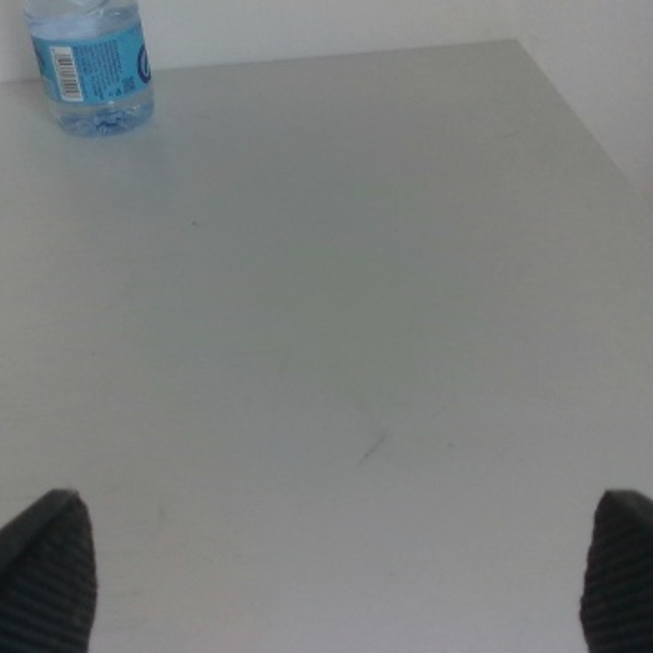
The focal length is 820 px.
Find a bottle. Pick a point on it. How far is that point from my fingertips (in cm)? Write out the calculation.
Where the fingertips would meet: at (345, 543), depth: about 11.9 cm
Bottle: at (84, 29), depth: about 48.5 cm
Ahead = object depth - fingertip depth = 48.5 - 11.9 = 36.6 cm
Right of the fingertips: about -13.3 cm
Down from the fingertips: about -20.5 cm
Straight-line distance = sqrt(ahead^2 + right^2 + down^2) = sqrt(36.6^2 + (-13.3)^2 + (-20.5)^2) = 44.0 cm
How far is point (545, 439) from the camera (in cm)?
29.7
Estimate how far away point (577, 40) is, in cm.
63.0
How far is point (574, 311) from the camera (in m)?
0.354
